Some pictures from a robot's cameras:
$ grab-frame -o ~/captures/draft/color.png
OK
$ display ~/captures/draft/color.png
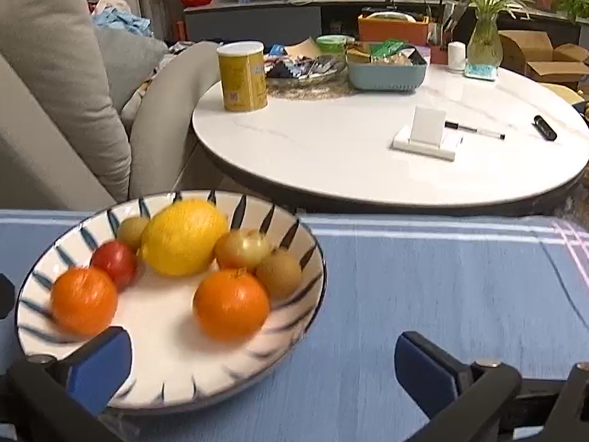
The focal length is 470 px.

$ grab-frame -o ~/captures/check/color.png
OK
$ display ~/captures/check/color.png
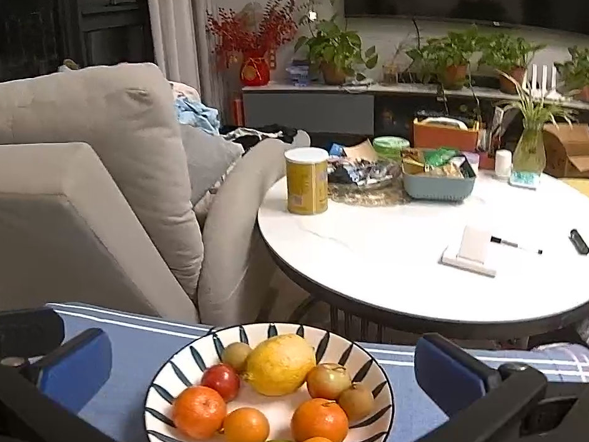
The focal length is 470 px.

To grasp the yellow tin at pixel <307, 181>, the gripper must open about eight centimetres.
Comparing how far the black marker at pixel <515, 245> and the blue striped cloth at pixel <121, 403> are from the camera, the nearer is the blue striped cloth.
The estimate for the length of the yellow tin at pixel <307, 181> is fourteen centimetres.
